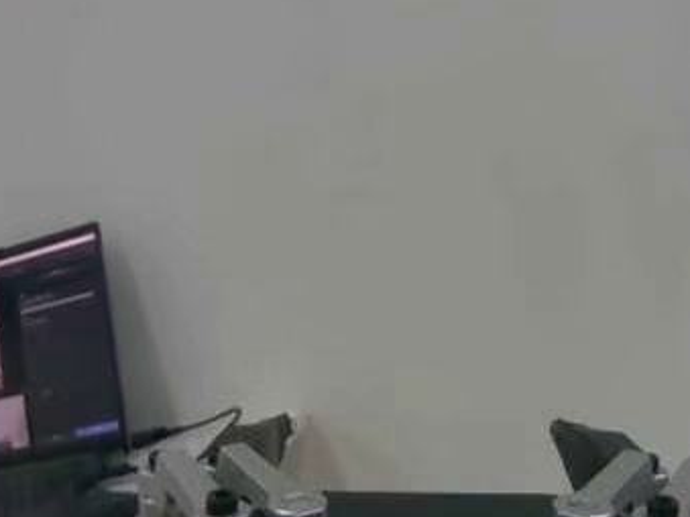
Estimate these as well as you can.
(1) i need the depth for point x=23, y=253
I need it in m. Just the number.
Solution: 0.798
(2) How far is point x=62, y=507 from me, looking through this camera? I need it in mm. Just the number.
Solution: 507
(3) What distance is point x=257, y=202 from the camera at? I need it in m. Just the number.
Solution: 0.732
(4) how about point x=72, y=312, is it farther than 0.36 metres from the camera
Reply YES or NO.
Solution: YES
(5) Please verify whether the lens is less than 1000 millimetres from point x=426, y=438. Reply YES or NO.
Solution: YES
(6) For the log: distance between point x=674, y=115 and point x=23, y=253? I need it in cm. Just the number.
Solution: 71.5
